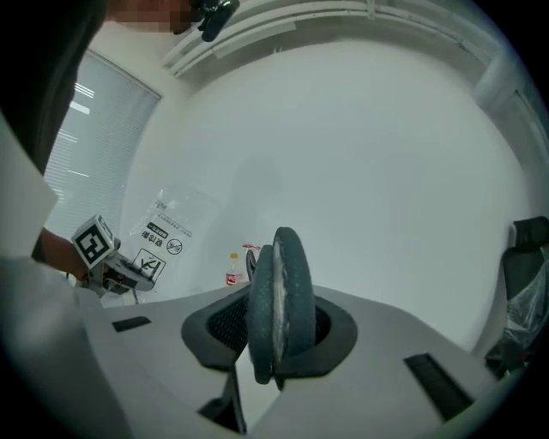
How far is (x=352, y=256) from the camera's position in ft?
1.250

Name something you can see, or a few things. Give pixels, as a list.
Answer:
- slippers (279, 300)

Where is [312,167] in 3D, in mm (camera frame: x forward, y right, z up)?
(457, 142, 187)

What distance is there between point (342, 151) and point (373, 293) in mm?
523

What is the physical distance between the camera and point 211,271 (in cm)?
55.2

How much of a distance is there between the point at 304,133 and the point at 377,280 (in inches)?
24.68

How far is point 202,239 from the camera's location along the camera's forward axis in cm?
58.5

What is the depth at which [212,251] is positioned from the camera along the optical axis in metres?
0.560

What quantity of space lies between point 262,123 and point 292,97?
0.745 ft

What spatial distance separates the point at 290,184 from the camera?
47.8 centimetres

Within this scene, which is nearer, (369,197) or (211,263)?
(369,197)

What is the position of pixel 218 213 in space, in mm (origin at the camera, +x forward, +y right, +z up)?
(573, -262, 20)

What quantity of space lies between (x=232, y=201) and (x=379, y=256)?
0.603 meters

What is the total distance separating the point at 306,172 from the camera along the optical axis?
1.516 ft

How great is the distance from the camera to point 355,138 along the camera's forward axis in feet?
1.351

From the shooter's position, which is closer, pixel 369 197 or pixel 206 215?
pixel 369 197

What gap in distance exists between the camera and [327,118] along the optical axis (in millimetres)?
457
